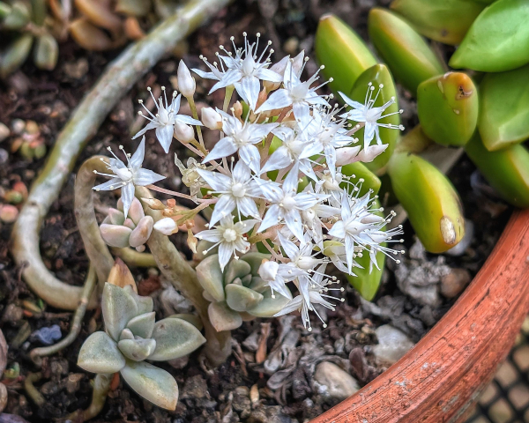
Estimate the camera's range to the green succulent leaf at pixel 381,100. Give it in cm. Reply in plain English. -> The green succulent leaf at pixel 381,100 appears at a camera distance of 19.3 cm.
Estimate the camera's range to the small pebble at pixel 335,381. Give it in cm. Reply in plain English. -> The small pebble at pixel 335,381 appears at a camera distance of 19.7 cm.
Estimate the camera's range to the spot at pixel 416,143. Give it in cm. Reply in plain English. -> The spot at pixel 416,143 appears at a camera distance of 21.8 cm.
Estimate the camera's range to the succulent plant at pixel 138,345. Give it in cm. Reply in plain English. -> The succulent plant at pixel 138,345 appears at a camera distance of 17.2 cm.
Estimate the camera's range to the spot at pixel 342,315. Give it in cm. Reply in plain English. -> The spot at pixel 342,315 appears at a camera distance of 21.4 cm.
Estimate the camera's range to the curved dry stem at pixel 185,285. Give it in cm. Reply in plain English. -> The curved dry stem at pixel 185,285 appears at a camera distance of 18.3 cm.
